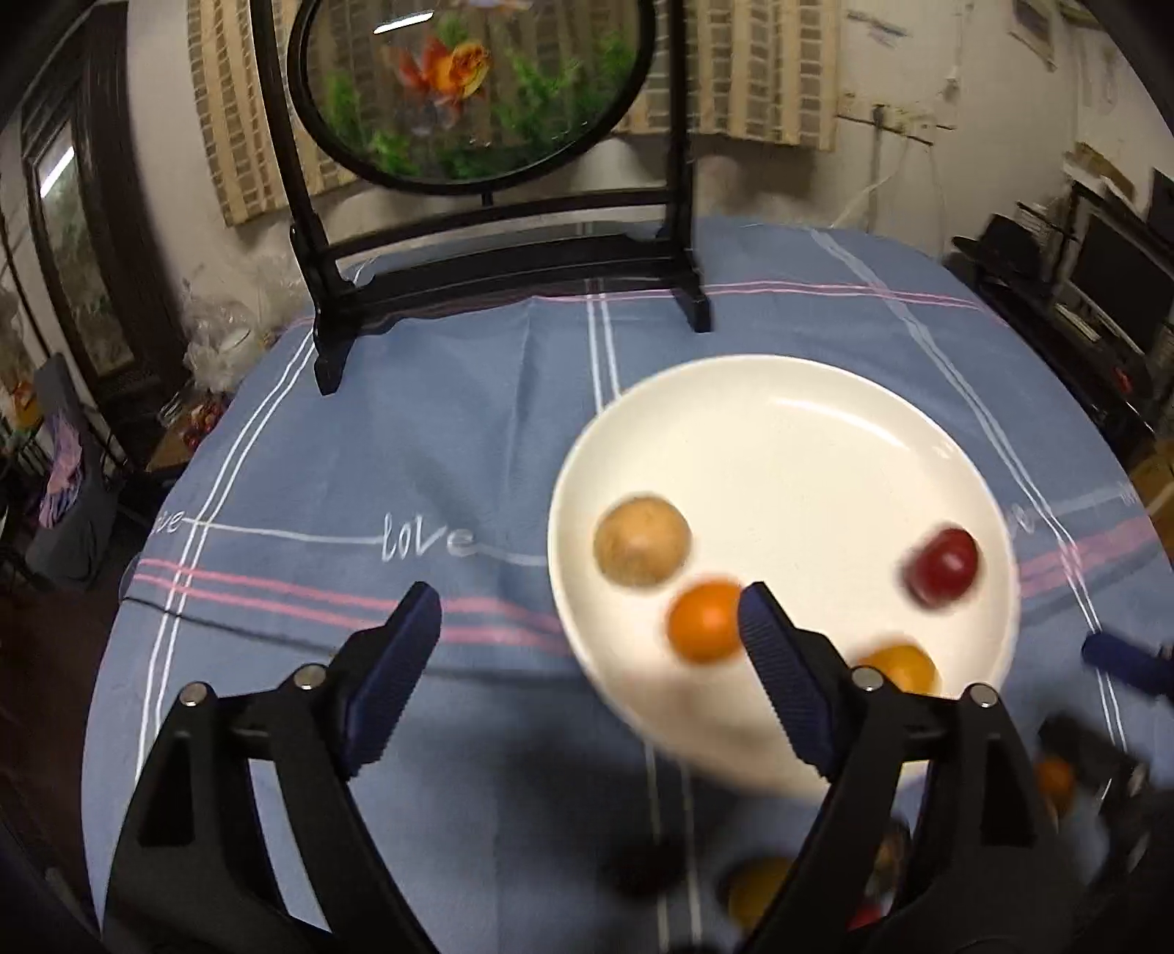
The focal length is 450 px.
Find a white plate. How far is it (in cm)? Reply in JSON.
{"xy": [805, 478], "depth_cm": 24.2}
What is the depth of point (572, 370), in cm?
33.4
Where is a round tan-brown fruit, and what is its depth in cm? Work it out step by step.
Location: (642, 538)
Endpoints: (602, 572), (680, 513)
Apparent size = √((680 − 602)² + (572 − 513)²) = 98 px
Actual size ≈ 4.4 cm
Distance from the camera = focal length × actual size ÷ apparent size = 450 × 4.4 ÷ 98 = 20.2 cm
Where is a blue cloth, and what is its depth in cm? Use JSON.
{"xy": [312, 508], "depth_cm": 25.7}
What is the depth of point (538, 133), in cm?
29.5
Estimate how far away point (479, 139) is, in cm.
29.1
